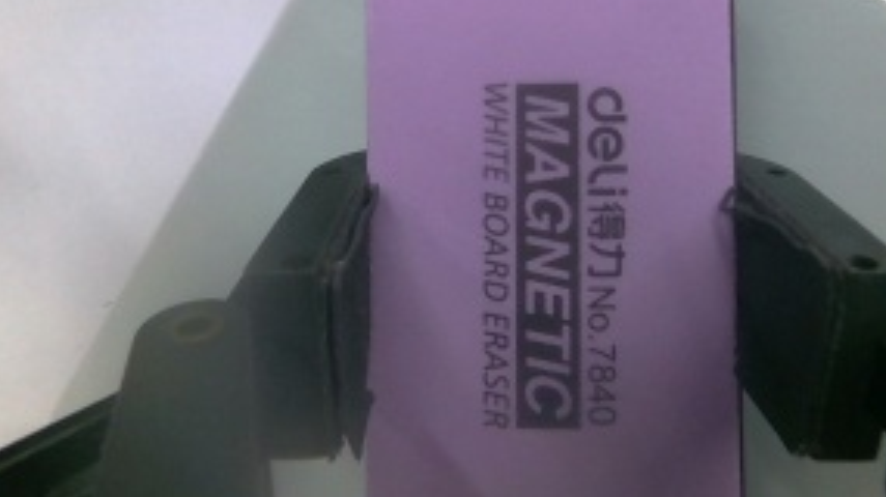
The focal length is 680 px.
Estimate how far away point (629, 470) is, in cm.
8.9
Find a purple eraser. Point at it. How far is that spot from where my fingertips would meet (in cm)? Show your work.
Where the fingertips would meet: pixel (536, 213), depth ≈ 11.2 cm
Purple eraser: pixel (554, 430), depth ≈ 9.0 cm
Ahead = object depth - fingertip depth = 9.0 - 11.2 = -2.2 cm
Right of the fingertips ≈ 0.1 cm
Down from the fingertips ≈ 2.7 cm
Distance = √(ahead² + right² + down²) = √((-2.2)² + 0.1² + 2.7²) = 3.5 cm
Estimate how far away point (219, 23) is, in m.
0.435
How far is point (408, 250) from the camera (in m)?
0.092
